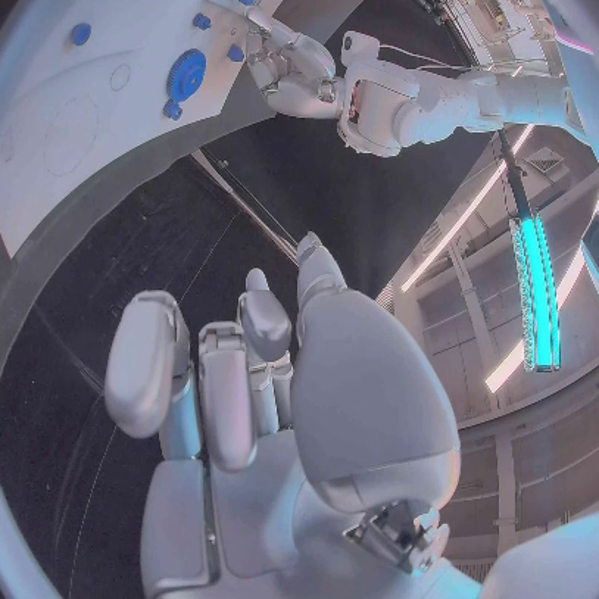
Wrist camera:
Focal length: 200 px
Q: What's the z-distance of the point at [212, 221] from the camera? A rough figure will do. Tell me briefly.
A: Maybe 81 cm.
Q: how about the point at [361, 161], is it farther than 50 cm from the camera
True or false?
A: true
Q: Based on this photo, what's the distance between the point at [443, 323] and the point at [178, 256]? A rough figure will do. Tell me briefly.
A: Around 301 cm, point to point.
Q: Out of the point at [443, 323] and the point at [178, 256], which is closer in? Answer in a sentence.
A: The point at [178, 256] is in front.
